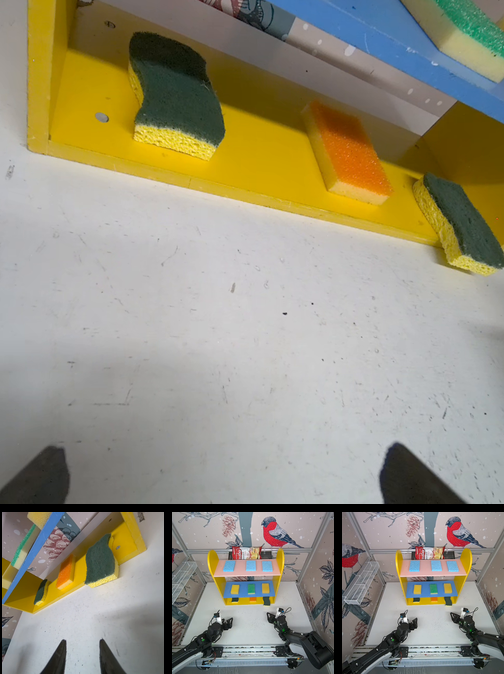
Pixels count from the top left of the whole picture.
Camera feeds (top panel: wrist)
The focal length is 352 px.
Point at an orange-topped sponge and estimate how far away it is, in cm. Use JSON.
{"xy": [349, 152], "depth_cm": 35.8}
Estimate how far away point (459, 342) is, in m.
0.325
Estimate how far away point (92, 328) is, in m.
0.191
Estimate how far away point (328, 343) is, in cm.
25.7
